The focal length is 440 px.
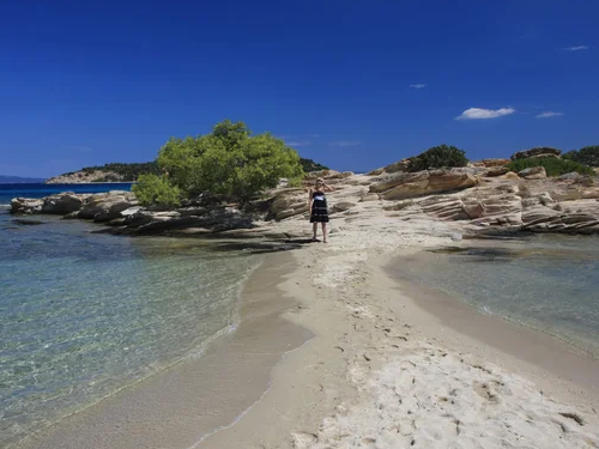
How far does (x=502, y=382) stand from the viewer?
535 centimetres

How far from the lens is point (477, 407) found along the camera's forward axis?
15.4 feet

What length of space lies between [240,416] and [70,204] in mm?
46730

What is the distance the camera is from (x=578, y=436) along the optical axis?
4.17 metres

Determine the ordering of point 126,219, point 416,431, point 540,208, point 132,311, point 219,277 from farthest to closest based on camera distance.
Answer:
point 126,219 > point 540,208 > point 219,277 > point 132,311 > point 416,431

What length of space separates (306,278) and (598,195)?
18308mm

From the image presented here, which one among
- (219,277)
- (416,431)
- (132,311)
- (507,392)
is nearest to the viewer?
(416,431)

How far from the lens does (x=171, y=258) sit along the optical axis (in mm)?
16784

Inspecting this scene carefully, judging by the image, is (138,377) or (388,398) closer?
(388,398)

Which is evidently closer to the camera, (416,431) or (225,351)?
(416,431)

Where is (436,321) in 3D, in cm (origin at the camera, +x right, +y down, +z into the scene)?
(244, 173, 802)

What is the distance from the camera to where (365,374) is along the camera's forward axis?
5.71m

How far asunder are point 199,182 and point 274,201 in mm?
4834

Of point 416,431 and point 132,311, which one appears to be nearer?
point 416,431

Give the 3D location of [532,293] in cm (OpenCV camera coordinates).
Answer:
(503, 150, 983)

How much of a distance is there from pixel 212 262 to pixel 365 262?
527 cm

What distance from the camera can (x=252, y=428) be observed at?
4.53m

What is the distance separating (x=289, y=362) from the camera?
20.5 feet

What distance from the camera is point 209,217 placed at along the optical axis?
2669 cm

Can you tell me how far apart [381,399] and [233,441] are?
1704 millimetres

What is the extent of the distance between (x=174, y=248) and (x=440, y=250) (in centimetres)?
1119

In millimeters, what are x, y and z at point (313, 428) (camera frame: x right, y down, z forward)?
(135, 2040, 4449)

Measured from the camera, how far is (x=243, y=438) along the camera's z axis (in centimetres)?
435
